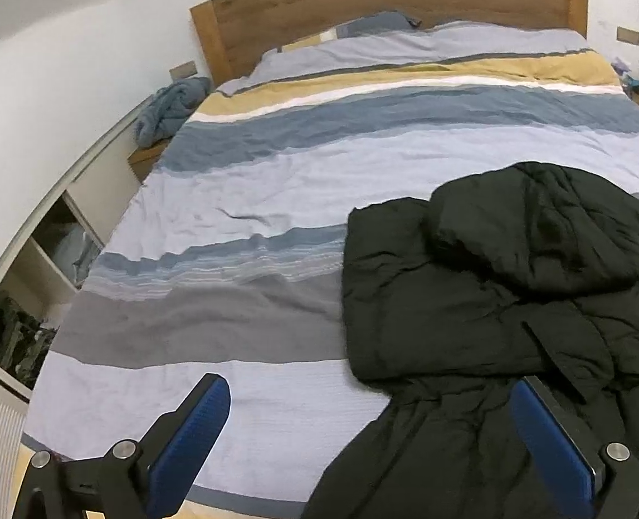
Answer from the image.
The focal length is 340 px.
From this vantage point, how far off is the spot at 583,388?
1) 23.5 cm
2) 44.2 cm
1
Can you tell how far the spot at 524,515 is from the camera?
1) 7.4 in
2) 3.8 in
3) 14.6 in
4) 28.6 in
1
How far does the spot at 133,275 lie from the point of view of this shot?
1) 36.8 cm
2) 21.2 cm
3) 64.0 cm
3
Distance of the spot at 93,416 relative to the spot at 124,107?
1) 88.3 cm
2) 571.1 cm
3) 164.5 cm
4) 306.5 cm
3
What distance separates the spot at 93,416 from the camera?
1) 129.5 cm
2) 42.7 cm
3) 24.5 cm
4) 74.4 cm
2
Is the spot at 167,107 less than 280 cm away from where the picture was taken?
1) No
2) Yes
2
